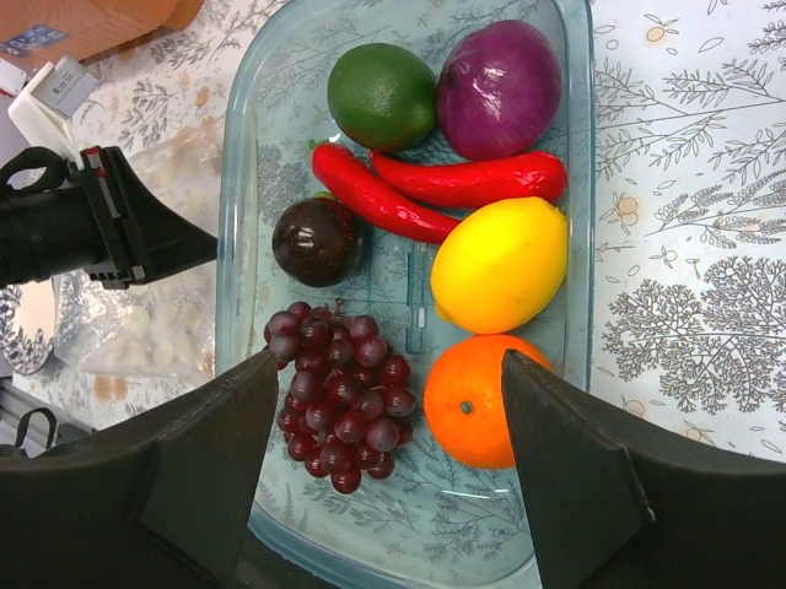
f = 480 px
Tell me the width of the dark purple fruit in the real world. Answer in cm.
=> Approximately 6.2 centimeters.
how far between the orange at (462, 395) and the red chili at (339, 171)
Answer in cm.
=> Around 17.8 centimeters, point to point.
